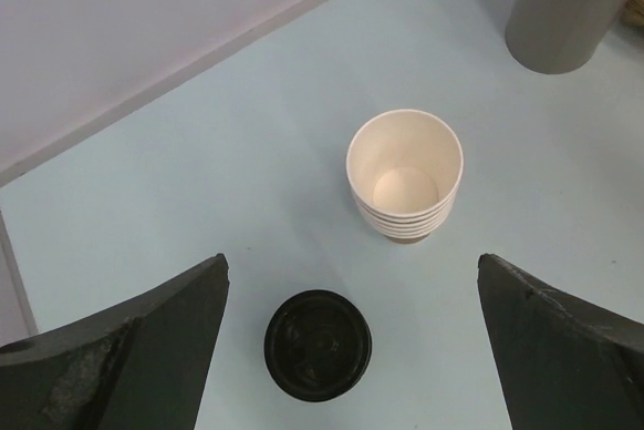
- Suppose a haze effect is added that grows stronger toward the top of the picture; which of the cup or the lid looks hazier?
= the cup
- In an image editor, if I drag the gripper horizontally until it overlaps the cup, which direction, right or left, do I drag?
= right
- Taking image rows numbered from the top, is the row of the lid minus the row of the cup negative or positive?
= positive
